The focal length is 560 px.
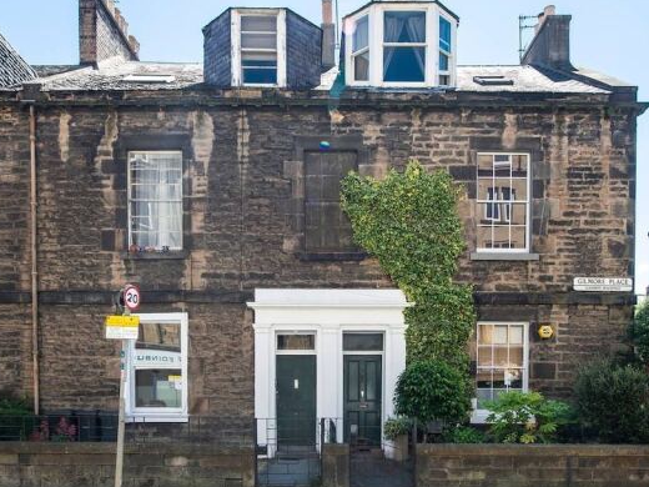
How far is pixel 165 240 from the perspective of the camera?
12.3m

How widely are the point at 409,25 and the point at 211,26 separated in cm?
461

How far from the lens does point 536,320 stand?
12.4m

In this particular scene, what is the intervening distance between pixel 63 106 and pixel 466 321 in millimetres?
9786

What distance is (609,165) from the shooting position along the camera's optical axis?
12.5m

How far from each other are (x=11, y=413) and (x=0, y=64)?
8.08m

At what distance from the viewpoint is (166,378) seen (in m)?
12.2

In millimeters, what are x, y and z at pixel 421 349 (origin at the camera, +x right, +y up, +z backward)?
(2048, -2240, -12083)

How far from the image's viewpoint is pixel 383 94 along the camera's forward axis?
12.3 m

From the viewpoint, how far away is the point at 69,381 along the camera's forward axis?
39.0 feet

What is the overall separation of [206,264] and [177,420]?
11.1ft

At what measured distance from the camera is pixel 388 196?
12051mm

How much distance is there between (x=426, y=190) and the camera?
39.8 ft

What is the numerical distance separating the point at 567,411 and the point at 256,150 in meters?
8.33

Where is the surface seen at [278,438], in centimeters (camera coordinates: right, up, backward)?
(-98, -419, -1208)

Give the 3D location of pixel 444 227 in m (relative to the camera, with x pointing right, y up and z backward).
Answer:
(2.56, 0.33, -12.16)

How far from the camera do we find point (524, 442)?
10.8 metres

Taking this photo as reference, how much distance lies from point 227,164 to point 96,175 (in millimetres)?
2847
